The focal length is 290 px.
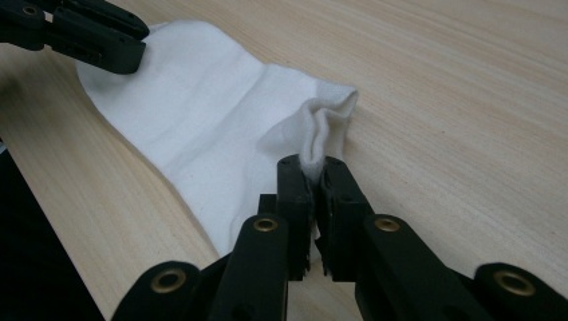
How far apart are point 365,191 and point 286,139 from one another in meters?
0.044

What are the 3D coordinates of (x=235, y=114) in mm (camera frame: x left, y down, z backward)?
(25, -24, -151)

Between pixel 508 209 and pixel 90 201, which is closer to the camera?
pixel 508 209

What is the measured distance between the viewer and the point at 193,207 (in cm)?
12.4

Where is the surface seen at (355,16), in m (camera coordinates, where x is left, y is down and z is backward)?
(-0.044, -0.087, -0.176)

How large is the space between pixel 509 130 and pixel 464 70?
0.125 feet

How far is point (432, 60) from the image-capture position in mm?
153

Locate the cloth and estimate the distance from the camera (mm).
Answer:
[200, 121], 159 mm

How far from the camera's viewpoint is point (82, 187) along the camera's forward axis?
0.159m

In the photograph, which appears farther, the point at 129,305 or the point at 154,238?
the point at 154,238

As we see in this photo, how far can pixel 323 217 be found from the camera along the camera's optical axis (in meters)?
0.082

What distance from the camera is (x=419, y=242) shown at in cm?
6.5

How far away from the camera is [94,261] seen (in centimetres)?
14.0

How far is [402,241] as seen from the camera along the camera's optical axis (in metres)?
0.065

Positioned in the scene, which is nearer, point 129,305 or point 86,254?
point 129,305

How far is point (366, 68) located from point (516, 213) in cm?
9.6

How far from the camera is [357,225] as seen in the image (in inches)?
2.93

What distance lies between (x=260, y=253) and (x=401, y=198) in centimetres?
8.6
